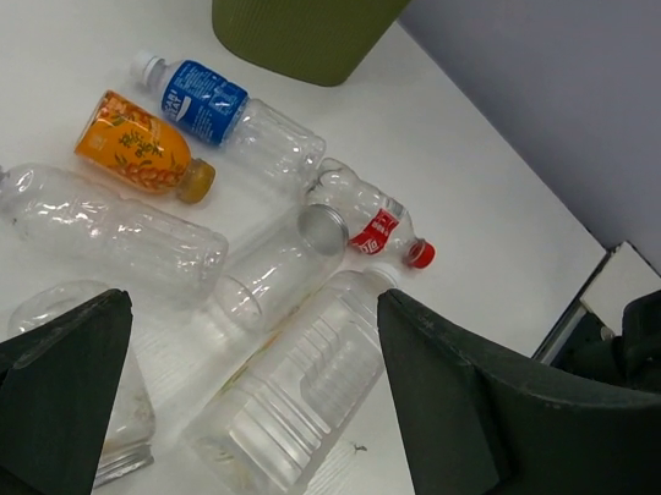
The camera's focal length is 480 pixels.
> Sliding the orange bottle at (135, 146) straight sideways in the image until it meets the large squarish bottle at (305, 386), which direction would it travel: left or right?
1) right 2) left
1)
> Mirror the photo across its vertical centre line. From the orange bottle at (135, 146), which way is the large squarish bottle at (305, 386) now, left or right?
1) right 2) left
2)
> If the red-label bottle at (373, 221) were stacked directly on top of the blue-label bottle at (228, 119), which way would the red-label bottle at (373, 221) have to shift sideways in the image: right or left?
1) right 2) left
2)
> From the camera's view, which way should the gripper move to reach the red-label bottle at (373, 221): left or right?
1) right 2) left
1)
